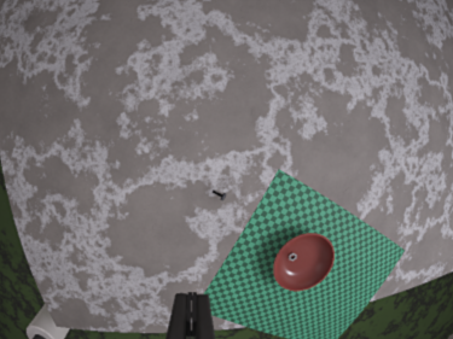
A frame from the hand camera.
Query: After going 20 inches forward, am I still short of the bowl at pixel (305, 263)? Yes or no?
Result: no
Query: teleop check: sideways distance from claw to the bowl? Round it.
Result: right by 7 inches
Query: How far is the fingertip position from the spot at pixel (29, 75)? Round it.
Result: 17 inches
